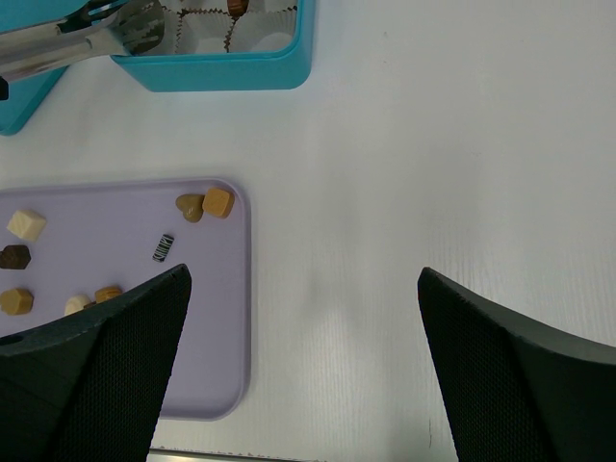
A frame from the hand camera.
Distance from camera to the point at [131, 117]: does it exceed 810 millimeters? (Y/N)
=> N
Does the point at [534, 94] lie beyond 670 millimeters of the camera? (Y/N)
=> N
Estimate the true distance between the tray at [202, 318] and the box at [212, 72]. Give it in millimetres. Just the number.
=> 227
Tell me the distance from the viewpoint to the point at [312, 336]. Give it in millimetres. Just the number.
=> 334
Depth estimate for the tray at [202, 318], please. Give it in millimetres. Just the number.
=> 350
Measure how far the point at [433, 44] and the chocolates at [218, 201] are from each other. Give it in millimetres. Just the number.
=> 249
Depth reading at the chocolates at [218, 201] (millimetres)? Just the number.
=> 351
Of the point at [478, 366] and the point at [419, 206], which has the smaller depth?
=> point at [478, 366]
